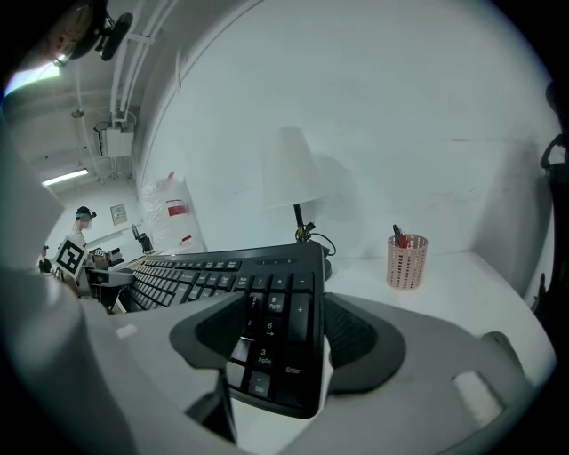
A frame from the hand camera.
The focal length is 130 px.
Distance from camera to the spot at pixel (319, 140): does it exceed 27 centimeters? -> Yep
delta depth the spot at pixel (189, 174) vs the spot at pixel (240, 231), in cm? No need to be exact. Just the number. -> 13
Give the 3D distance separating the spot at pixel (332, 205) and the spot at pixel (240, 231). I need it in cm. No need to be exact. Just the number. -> 44
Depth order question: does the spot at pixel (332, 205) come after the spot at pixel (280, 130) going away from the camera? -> Yep
